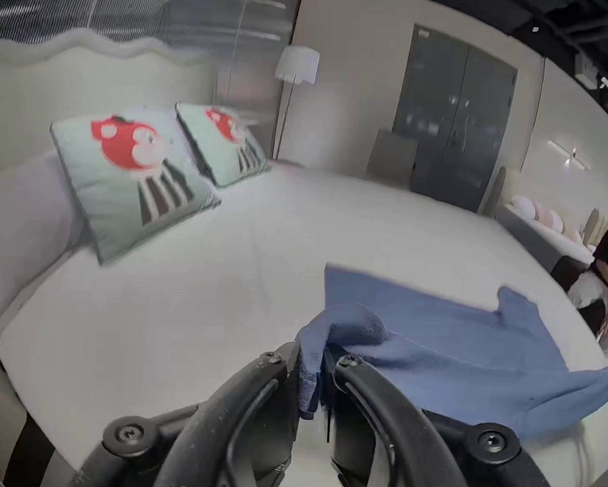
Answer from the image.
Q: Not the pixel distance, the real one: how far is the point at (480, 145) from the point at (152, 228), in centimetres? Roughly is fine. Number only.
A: 328
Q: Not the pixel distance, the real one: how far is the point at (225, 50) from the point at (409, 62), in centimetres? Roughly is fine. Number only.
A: 204
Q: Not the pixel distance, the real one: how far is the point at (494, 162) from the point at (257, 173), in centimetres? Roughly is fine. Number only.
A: 298
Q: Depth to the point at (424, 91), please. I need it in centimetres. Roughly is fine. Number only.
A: 212
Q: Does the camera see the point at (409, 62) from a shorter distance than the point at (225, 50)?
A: no
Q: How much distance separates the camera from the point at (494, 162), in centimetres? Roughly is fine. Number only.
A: 224
